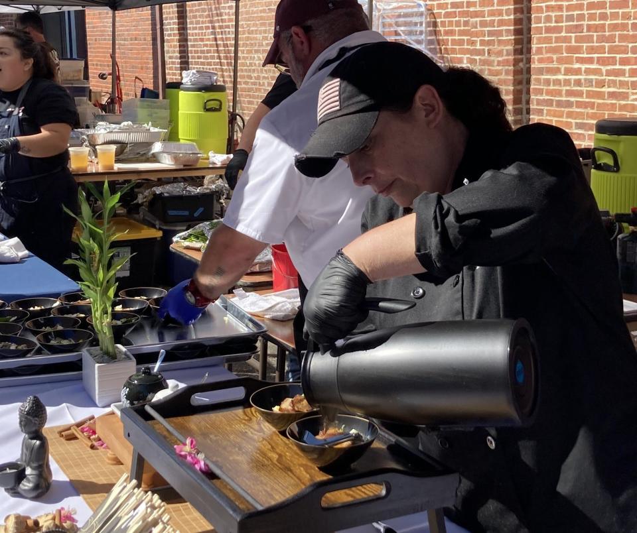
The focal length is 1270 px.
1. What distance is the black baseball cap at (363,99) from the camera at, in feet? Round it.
That's 6 feet.
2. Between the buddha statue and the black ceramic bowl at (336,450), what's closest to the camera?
Looks like the black ceramic bowl.
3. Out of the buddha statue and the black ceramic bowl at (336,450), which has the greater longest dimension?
That's the buddha statue.
